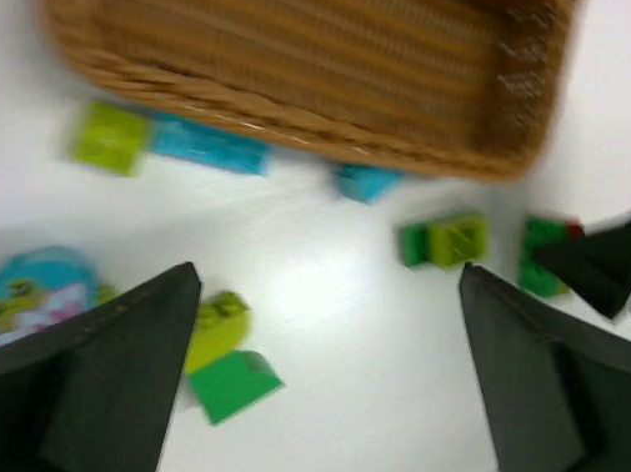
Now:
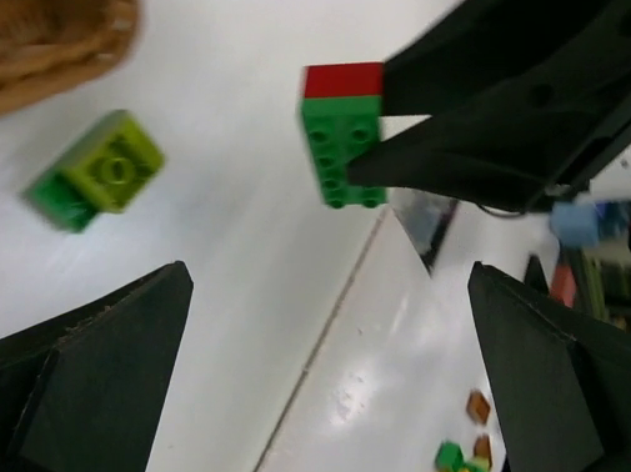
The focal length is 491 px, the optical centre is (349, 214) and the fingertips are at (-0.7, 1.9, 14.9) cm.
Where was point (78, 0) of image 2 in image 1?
[500, 136]
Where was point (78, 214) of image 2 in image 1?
[415, 256]
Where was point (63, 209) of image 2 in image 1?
[410, 249]
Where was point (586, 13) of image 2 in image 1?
out of view
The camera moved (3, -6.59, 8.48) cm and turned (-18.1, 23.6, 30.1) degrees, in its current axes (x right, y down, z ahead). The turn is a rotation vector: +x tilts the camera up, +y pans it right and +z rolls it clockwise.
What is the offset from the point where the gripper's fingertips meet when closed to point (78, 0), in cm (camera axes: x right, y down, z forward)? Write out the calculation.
Match in image 1: (500, 136)
Lens distortion: small
Without the rotation = (500, 136) rotated by (18.1, -23.6, -30.1) degrees = (197, -49)
Parallax in x = 197 - 78 = 119 px
Pixels from centre = 197 - 349 = -152 px
Depth = (focal length × move right - pixels from centre × move ahead) / parallax = (491 × 3 - (-152) × 8.48) / 119 = (1473 - (-1288.96)) / 119 = 2761.96 / 119 = 23.2 cm
Right of the camera ≈ -13.0 cm
Down from the camera ≈ -10.2 cm
From the fingertips = (right, down, depth) - fingertips = (-13.0, -10.2, 23.2) - (-0.7, 1.9, 14.9) = (-12.3, -12.1, 8.3) cm
Between the fingers? no
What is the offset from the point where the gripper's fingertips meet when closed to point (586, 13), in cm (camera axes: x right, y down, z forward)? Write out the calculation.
Match in image 1: out of view, so can't triangulate
Depth by eye ≈ 17.6 cm
Right of the camera = (x - centre x) × depth / focal length = (586 - 349) × 17.6 / 491 = 8.5 cm
Down from the camera = (y - centre y) × depth / focal length = (13 - 214) × 17.6 / 491 = -7.2 cm
From the fingertips = (right, down, depth) - fingertips = (8.5, -7.2, 17.6) - (-0.7, 1.9, 14.9) = (9.2, -9.1, 2.7) cm
Between the fingers? no
